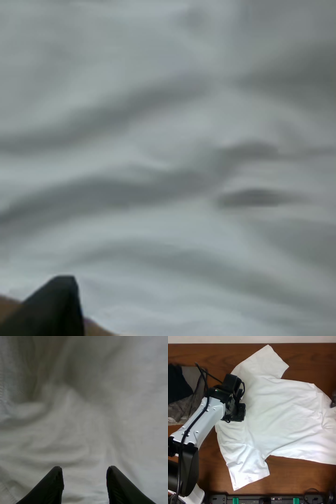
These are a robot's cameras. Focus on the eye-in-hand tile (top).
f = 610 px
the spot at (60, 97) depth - 0.24 m
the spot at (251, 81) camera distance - 0.20 m
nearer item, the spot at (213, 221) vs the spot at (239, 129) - the spot at (239, 129)
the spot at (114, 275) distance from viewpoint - 0.29 m
